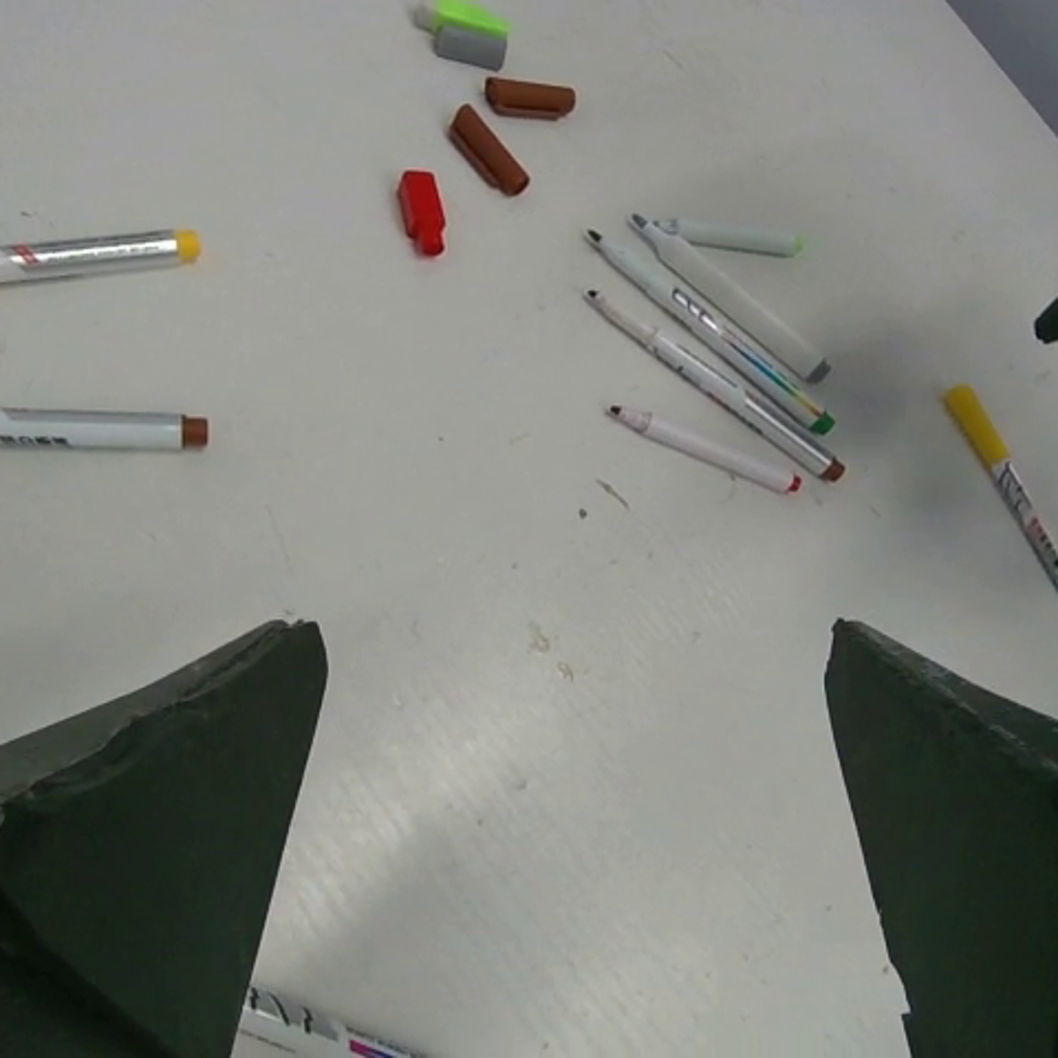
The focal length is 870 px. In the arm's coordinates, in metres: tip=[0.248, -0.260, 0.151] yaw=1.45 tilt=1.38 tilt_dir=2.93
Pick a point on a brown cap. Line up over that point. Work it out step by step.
Brown cap: pixel (472, 137)
Spot straight below the gripper: (395, 784)
Gap right in the picture: about 0.000 m
Gap up in the picture: about 0.260 m
Picture right, in the arm's axes = (cos(yaw), sin(yaw)) = (cos(1.45), sin(1.45)) = (0.121, 0.993)
Picture up, in the arm's axes = (-sin(yaw), cos(yaw)) = (-0.993, 0.121)
Move = gap right * picture right + gap up * picture up = 0.000 * (0.121, 0.993) + 0.260 * (-0.993, 0.121) = (-0.258, 0.031) m
Target = tip + move = (0.248, -0.260) + (-0.258, 0.031) = (-0.010, -0.229) m
Length of the move = sqrt((-0.258)^2 + 0.031^2) = 0.260 m
Lined up before the move (within 0.02 m)? 0.260 >= 0.02, so no
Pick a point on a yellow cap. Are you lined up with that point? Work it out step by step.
Yellow cap: pixel (962, 406)
Spot straight below the gripper: (395, 784)
Gap right in the picture: about 0.255 m
Gap up in the picture: about 0.202 m
Picture right, in the arm's axes = (cos(yaw), sin(yaw)) = (cos(1.45), sin(1.45)) = (0.121, 0.993)
Picture up, in the arm's axes = (-sin(yaw), cos(yaw)) = (-0.993, 0.121)
Move = gap right * picture right + gap up * picture up = 0.255 * (0.121, 0.993) + 0.202 * (-0.993, 0.121) = (-0.170, 0.278) m
Target = tip + move = (0.248, -0.260) + (-0.170, 0.278) = (0.078, 0.018) m
Length of the move = sqrt((-0.170)^2 + 0.278^2) = 0.326 m
Lined up (within 0.02 m)? 0.326 >= 0.02, so no
